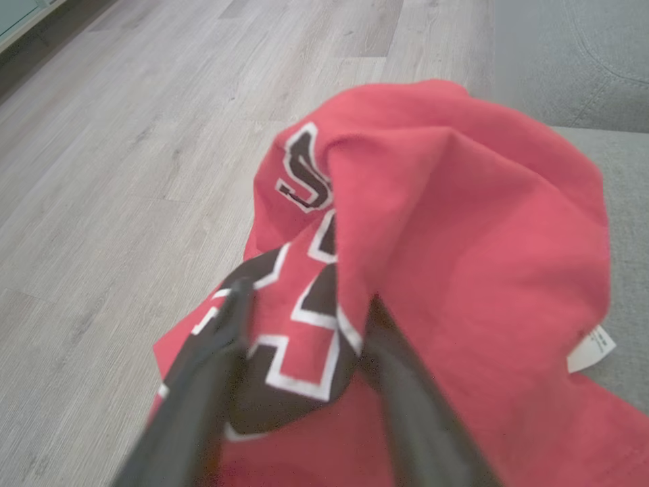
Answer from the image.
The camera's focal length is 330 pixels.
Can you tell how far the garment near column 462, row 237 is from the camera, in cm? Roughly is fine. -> The camera is 11 cm from the garment near column 462, row 237.
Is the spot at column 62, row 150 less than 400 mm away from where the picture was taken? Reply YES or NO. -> NO.
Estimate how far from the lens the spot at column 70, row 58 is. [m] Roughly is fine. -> Approximately 1.38 m.
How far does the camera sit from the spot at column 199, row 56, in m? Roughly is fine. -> The spot at column 199, row 56 sits about 1.18 m away.
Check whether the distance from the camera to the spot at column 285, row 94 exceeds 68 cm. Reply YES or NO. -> YES.
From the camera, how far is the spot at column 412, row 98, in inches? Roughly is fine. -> 4 in.
